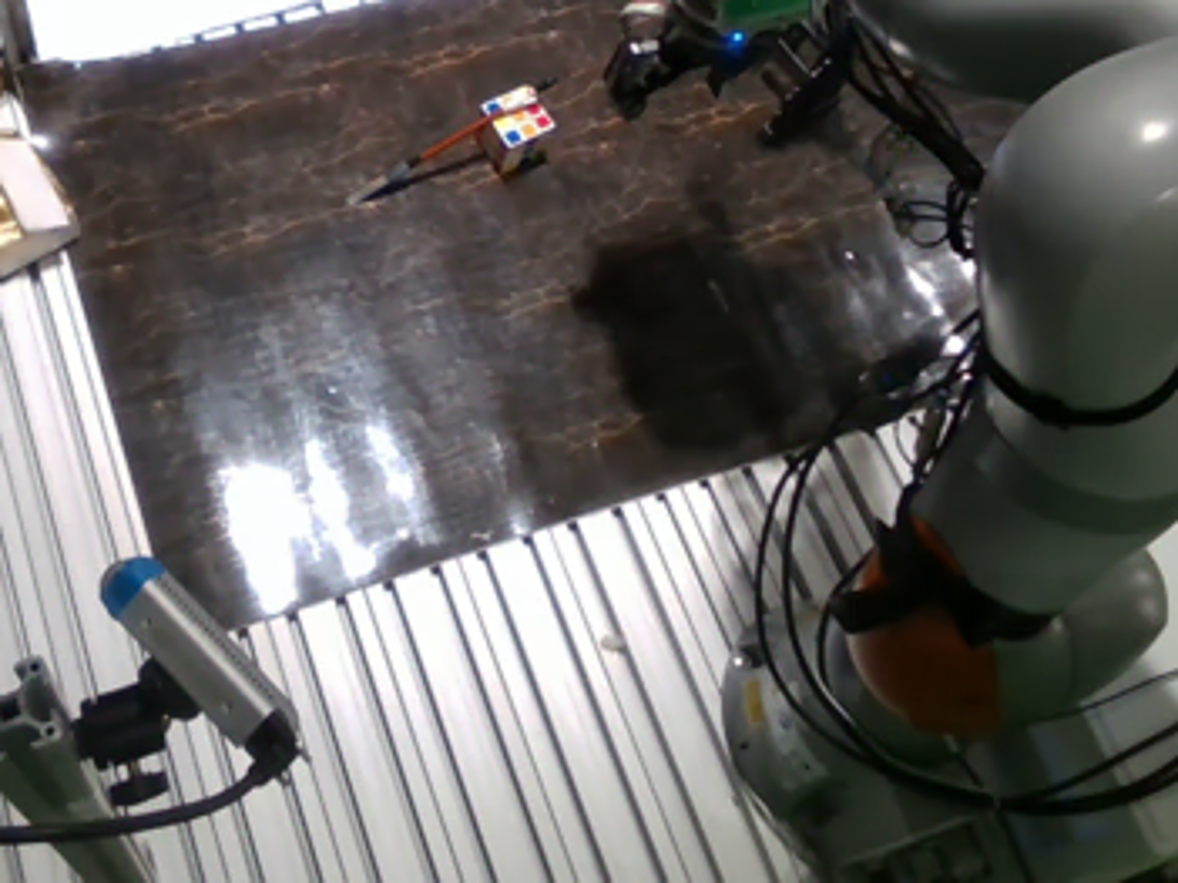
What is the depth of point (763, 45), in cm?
127.8
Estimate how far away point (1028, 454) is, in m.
0.849
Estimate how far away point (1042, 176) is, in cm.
71.7
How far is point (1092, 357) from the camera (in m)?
0.752
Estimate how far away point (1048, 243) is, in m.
0.717
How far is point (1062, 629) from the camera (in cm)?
90.9
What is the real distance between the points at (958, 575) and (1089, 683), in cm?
12.9
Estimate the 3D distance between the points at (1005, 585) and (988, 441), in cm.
8.9
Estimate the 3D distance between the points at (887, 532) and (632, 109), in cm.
47.3
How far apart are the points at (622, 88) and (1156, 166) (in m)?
0.605
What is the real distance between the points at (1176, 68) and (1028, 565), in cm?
31.1
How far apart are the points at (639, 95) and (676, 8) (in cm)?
10.0
